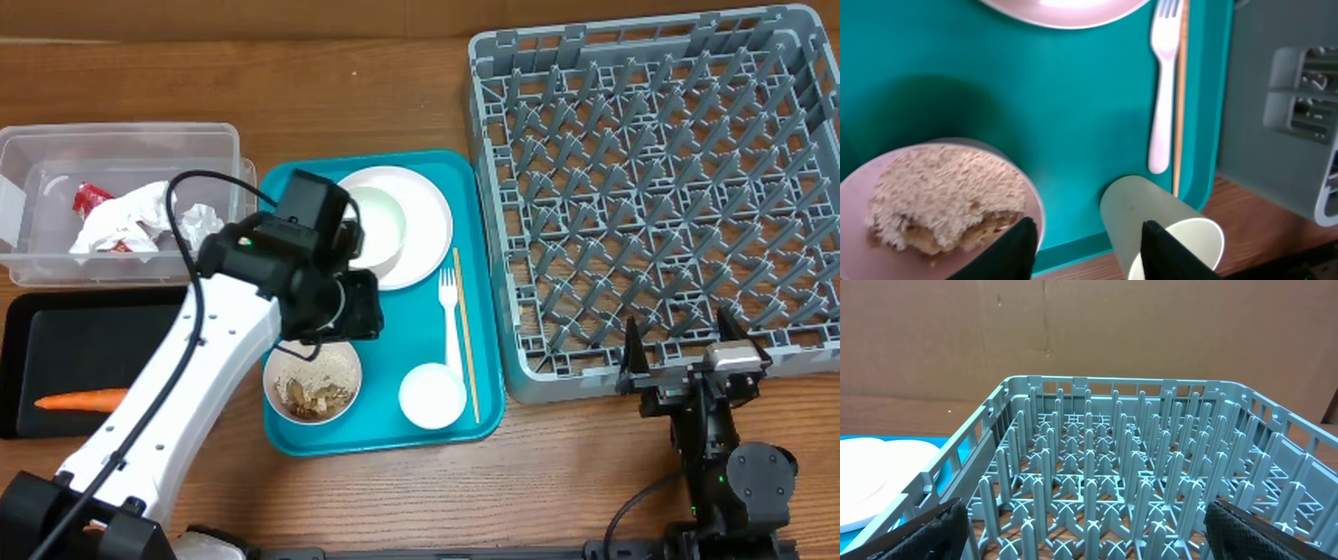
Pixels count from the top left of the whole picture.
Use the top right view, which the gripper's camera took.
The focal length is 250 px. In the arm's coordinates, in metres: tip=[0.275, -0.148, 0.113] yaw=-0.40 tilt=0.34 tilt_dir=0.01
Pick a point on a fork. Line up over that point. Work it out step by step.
Fork: pixel (1160, 93)
Spot straight below the gripper: (1042, 138)
Error right in the image: about 0.098 m
Error up in the image: about 0.033 m
Image right, in the arm's axes = (cos(yaw), sin(yaw)) = (cos(-0.40), sin(-0.40)) = (0.921, -0.389)
Image up, in the arm's axes = (-sin(yaw), cos(yaw)) = (0.389, 0.921)
Move = error right * image right + error up * image up = 0.098 * (0.921, -0.389) + 0.033 * (0.389, 0.921) = (0.103, -0.008) m
New position = tip + move = (0.275, -0.148) + (0.103, -0.008) = (0.378, -0.156) m
Distance to move = sqrt(0.103^2 + (-0.008)^2) = 0.103 m
Lined up before moving (within 0.02 m)? 0.103 >= 0.02, so no
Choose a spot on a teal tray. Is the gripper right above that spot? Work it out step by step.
Teal tray: pixel (997, 78)
Spot straight below the gripper: (1042, 138)
Error right in the image: about -0.031 m
Error up in the image: about 0.047 m
Image right, in the arm's axes = (cos(yaw), sin(yaw)) = (cos(-0.40), sin(-0.40)) = (0.921, -0.389)
Image up, in the arm's axes = (-sin(yaw), cos(yaw)) = (0.389, 0.921)
Move = error right * image right + error up * image up = -0.031 * (0.921, -0.389) + 0.047 * (0.389, 0.921) = (-0.010, 0.055) m
New position = tip + move = (0.275, -0.148) + (-0.010, 0.055) = (0.265, -0.093) m
Distance to move = sqrt((-0.010)^2 + 0.055^2) = 0.056 m
Lined up (within 0.02 m)? 0.056 >= 0.02, so no
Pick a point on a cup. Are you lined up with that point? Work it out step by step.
Cup: pixel (1182, 234)
Spot straight below the gripper: (1042, 138)
Error right in the image: about 0.093 m
Error up in the image: about -0.067 m
Image right, in the arm's axes = (cos(yaw), sin(yaw)) = (cos(-0.40), sin(-0.40)) = (0.921, -0.389)
Image up, in the arm's axes = (-sin(yaw), cos(yaw)) = (0.389, 0.921)
Move = error right * image right + error up * image up = 0.093 * (0.921, -0.389) + (-0.067) * (0.389, 0.921) = (0.060, -0.098) m
New position = tip + move = (0.275, -0.148) + (0.060, -0.098) = (0.335, -0.246) m
Distance to move = sqrt(0.060^2 + (-0.098)^2) = 0.115 m
Lined up (within 0.02 m)? 0.115 >= 0.02, so no
